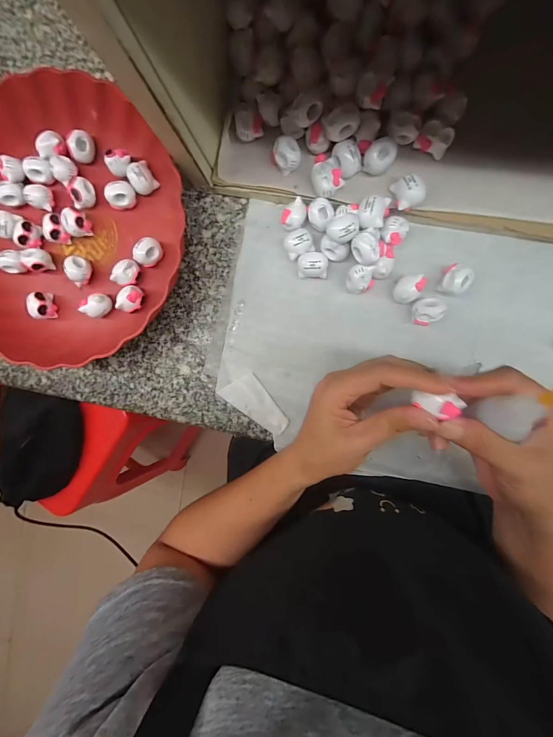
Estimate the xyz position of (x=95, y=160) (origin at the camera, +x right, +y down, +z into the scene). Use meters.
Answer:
(-0.177, -0.203, 0.303)

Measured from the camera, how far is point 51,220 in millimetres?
289

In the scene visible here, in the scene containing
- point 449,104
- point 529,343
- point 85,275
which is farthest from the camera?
point 85,275

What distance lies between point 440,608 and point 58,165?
1.535 feet

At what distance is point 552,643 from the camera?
0.618 ft

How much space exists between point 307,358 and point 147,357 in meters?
0.159

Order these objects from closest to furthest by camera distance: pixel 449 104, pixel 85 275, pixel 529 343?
pixel 449 104 → pixel 529 343 → pixel 85 275

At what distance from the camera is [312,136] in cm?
24.2

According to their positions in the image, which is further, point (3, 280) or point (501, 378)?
point (3, 280)

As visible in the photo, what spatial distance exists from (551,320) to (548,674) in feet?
0.789

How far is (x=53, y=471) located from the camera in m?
0.604

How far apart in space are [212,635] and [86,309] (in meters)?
0.277

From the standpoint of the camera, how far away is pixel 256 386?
290 mm

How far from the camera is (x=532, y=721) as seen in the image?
154 mm

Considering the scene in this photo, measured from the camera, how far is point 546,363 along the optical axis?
0.257 metres

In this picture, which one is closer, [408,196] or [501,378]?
[501,378]

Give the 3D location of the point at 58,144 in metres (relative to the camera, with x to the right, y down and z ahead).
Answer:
(-0.202, -0.208, 0.288)

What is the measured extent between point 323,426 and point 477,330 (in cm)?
16.5

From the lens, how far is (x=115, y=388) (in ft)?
1.036

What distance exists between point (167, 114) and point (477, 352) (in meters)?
0.287

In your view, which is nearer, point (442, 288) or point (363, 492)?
point (442, 288)

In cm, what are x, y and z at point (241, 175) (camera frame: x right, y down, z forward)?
(-3.0, -16.3, 26.2)

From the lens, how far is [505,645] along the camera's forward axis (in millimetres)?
184
